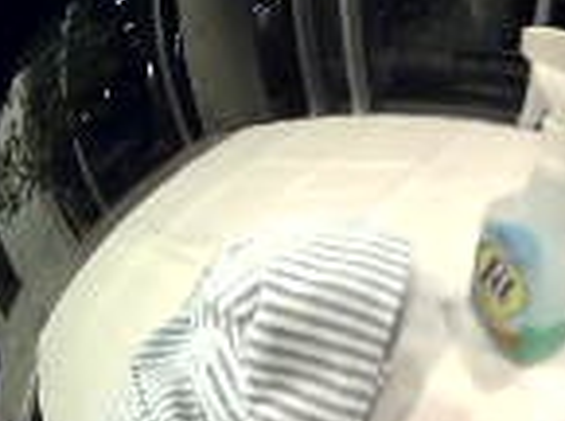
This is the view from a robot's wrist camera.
Relative to the camera, is the surface at (344, 341) farther off than the surface at (539, 290)?
Answer: Yes.
Relative to the camera, is the surface at (489, 153) farther off than the surface at (434, 329)?
Answer: Yes.
Relative to the camera, is the surface at (492, 216) farther off than the surface at (368, 251)?
Answer: No.
what is distance of the surface at (325, 419) to the camera
Round it.
Answer: 0.16 meters.
